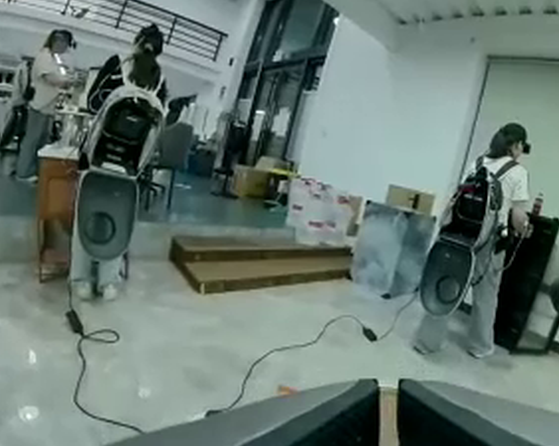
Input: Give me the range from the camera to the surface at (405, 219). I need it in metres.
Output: 2.355 metres
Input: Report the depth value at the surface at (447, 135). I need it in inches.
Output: 103.1 inches
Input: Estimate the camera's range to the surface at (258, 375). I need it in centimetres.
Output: 137.4 centimetres
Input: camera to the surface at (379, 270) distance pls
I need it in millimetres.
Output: 2571 millimetres
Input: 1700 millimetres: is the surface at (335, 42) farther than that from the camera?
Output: Yes
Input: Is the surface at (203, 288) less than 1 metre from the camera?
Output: No
